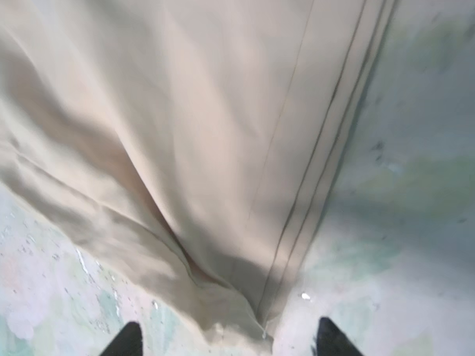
The left-right offset of the beige shorts at (127, 100) with respect to the end effector is 6 cm to the left.
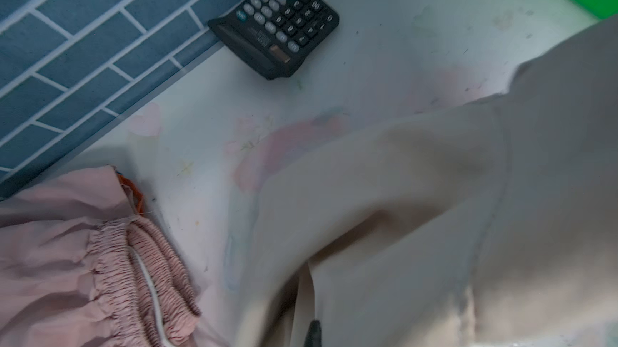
The left-right offset of the black calculator at (282, 24) with respect to the end effector is 5 cm to the left.
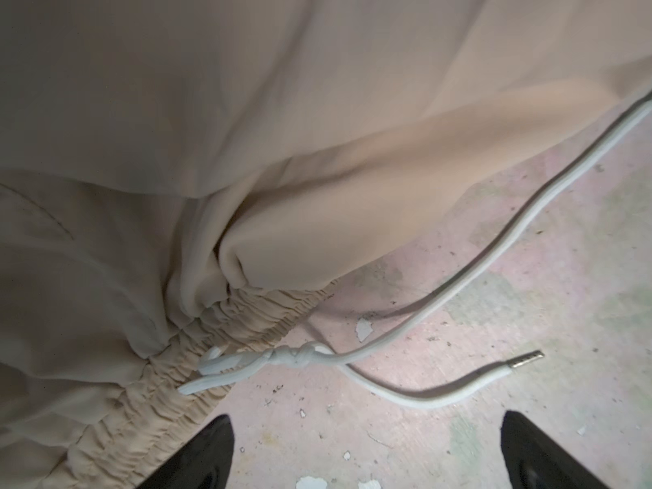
The left-right offset of the white drawstring at (451, 291) with respect to the end effector is 5 cm to the right.
